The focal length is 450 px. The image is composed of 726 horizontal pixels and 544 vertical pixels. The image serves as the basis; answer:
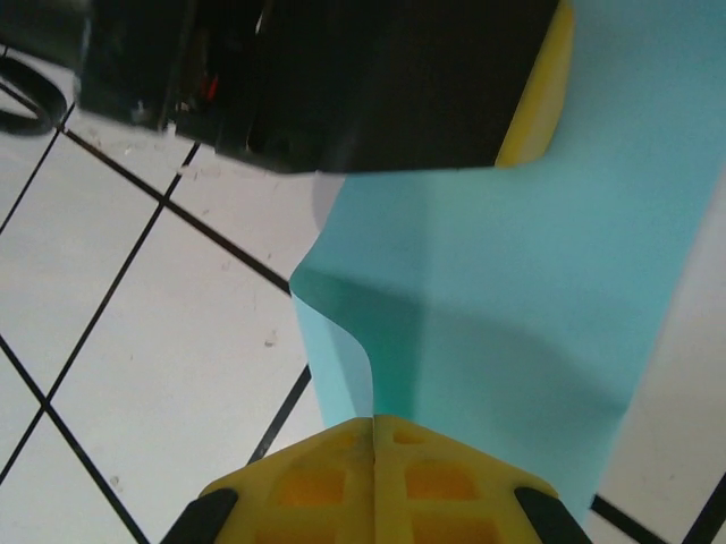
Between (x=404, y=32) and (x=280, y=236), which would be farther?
(x=280, y=236)

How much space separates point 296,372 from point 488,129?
0.092 m

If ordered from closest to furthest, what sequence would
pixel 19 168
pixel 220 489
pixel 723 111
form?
pixel 220 489 < pixel 723 111 < pixel 19 168

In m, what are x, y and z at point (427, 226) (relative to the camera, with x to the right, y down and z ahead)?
(0.019, -0.015, 0.134)

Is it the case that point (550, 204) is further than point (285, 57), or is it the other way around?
point (550, 204)

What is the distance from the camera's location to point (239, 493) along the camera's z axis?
0.063 metres

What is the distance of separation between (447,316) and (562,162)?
0.173 feet

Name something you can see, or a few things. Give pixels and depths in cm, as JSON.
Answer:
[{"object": "sheet", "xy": [511, 285], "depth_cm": 12.0}]

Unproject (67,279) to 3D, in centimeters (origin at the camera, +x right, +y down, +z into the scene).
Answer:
(-13.4, 0.1, 20.2)

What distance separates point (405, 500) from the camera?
0.061 metres

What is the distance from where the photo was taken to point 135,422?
165 millimetres

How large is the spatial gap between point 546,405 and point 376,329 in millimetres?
50

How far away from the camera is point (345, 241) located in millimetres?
145

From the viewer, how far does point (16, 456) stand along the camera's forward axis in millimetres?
188

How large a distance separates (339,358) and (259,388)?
35mm

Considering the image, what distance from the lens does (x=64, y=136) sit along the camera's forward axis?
0.230 meters

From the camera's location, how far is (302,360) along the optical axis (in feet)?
0.467

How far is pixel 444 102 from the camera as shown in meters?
0.085
